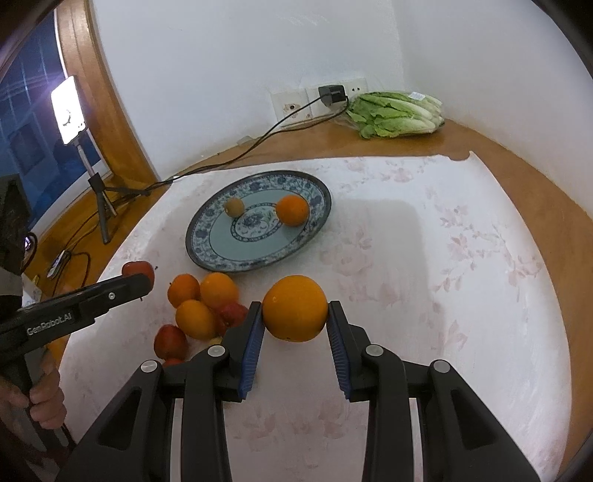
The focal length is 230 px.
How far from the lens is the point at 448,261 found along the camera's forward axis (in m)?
0.175

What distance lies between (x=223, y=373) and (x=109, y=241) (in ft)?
1.540

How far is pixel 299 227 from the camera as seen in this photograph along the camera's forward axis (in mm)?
240

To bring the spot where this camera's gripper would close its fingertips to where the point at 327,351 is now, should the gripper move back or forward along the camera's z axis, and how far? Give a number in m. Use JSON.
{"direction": "forward", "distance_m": 0.026}

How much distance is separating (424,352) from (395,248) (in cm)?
10.0

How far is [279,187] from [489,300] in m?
0.278

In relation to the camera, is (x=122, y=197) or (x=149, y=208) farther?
(x=122, y=197)

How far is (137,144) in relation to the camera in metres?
0.395

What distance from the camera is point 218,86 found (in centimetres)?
39.6

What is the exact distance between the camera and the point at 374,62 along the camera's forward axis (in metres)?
0.445

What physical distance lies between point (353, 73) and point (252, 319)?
637 mm

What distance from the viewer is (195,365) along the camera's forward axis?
67 mm

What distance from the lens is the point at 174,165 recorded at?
1.564 ft

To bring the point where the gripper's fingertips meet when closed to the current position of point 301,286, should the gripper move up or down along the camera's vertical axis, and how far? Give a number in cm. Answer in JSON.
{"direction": "up", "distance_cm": 1.8}

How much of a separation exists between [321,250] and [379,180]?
0.139 metres

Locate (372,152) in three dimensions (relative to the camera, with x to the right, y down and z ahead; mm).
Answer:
(129, -165, 348)

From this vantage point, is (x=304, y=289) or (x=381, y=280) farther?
(x=381, y=280)

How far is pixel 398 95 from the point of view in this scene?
1.204ft

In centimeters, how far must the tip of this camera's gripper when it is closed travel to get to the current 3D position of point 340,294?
6.6

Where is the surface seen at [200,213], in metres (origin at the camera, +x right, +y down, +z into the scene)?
(-0.127, -0.048, 0.283)

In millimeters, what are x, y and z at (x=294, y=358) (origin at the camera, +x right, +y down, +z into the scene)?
(-1, 81, 156)

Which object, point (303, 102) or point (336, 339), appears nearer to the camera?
point (336, 339)

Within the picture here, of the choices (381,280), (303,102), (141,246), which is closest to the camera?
(381,280)

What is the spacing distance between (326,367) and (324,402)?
26 millimetres

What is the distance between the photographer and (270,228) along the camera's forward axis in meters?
0.251

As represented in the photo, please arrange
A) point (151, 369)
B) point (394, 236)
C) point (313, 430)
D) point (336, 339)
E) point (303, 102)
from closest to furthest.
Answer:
point (151, 369)
point (336, 339)
point (313, 430)
point (394, 236)
point (303, 102)

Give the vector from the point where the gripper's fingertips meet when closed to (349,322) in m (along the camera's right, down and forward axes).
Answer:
(0.040, 0.020, 0.038)
